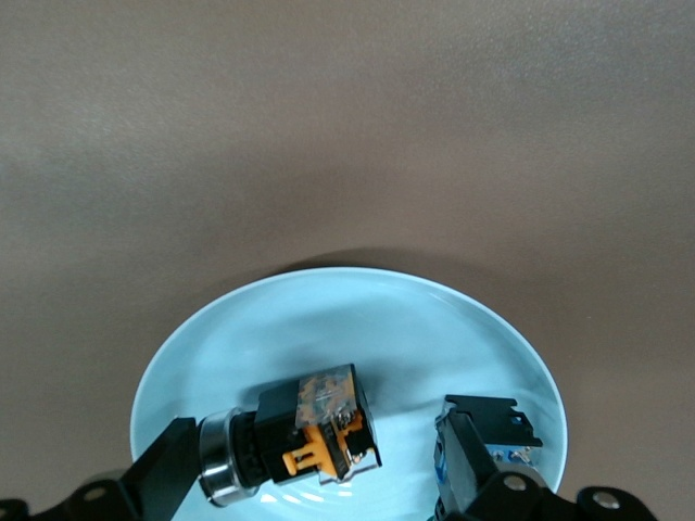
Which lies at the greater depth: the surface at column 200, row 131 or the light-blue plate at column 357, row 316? The light-blue plate at column 357, row 316.
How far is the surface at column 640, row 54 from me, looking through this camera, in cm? 13.8 cm.
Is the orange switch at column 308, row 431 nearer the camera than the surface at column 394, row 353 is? Yes.
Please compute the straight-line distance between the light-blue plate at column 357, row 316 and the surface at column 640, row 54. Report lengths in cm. 13.4 cm.
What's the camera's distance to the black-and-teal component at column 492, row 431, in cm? 16.6 cm.
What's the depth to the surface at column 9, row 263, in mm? 168 mm.
